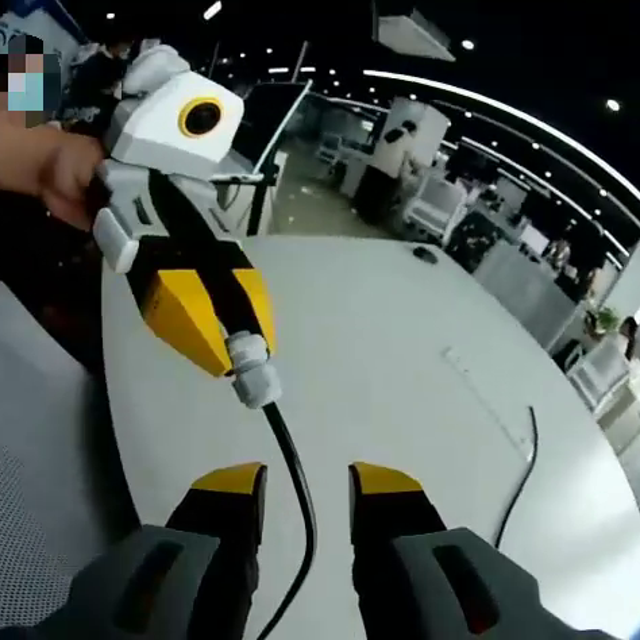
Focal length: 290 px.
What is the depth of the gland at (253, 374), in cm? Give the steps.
Real size ≈ 3.4 cm
Edges: (239, 332), (264, 407)
Size in the image = √((264 − 239)² + (407 − 332)²) = 79 px
Distance = focal length × real size ÷ size in the image = 290 × 3.4 ÷ 79 = 12.5 cm
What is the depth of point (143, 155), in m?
0.122
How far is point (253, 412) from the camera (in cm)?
32.7
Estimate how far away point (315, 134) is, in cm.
442.5
